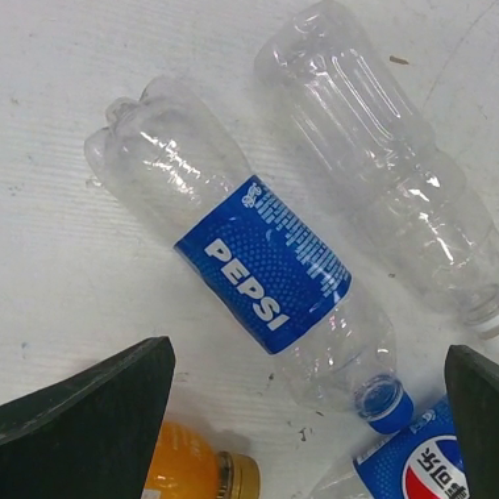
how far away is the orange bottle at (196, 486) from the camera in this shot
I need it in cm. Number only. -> 26.0
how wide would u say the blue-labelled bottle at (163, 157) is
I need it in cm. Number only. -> 5.6
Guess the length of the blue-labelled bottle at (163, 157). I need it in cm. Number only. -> 23.2
